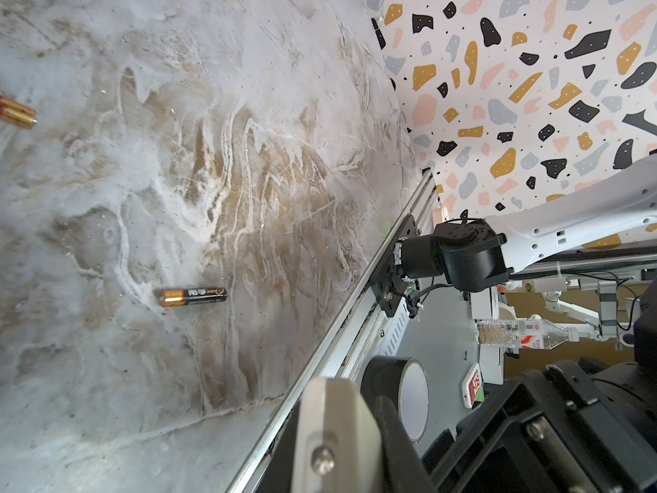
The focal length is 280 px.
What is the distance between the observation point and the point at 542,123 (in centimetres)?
54.3

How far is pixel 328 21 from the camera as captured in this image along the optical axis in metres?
0.411

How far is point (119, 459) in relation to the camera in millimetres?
156

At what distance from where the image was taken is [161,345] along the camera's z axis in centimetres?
18.2

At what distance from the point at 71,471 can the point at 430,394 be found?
19.08 inches

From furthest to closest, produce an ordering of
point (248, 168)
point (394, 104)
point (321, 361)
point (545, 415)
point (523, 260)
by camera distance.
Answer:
point (394, 104) → point (523, 260) → point (321, 361) → point (248, 168) → point (545, 415)

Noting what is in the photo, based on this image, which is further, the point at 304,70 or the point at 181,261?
the point at 304,70

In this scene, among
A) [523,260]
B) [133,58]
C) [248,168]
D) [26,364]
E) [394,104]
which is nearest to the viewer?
[26,364]

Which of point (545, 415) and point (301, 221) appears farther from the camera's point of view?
point (301, 221)

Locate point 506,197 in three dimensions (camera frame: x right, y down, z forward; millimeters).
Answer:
(415, -105, 629)

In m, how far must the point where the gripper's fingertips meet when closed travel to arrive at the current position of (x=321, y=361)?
0.205

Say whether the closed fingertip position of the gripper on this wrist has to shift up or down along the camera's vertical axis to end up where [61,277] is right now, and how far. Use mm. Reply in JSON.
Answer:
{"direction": "up", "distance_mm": 39}

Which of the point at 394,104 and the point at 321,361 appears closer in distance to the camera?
the point at 321,361

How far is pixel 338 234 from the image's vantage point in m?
0.346

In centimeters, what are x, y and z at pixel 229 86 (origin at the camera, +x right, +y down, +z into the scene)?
(-8.8, -13.3, 25.7)

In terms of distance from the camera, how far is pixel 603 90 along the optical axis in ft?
1.589

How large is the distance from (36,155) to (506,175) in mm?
723

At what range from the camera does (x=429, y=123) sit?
631 mm

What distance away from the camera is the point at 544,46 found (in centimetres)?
49.3

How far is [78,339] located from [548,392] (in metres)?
0.238

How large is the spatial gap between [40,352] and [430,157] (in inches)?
27.39

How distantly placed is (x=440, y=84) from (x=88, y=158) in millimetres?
624

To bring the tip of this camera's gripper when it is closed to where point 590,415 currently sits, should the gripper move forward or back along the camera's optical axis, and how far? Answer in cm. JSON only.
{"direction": "forward", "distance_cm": 1.8}

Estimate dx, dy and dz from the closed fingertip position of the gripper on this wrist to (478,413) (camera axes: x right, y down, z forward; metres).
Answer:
(0.063, 0.014, 0.024)

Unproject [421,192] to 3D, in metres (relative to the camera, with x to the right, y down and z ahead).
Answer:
(0.204, -0.108, 0.596)

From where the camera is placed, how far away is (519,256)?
13.54 inches

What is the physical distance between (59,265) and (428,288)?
47.9 cm
